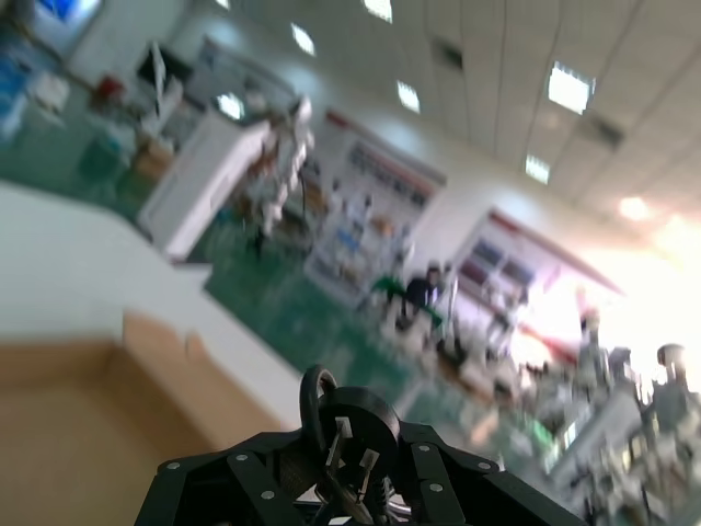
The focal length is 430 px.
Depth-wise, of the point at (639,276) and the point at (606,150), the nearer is the point at (606,150).
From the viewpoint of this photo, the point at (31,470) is 33 cm away.
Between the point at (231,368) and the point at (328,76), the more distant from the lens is the point at (328,76).
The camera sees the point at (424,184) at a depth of 677 cm.
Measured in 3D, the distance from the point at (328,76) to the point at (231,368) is 729 cm.
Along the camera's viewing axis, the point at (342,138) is 704 cm out.
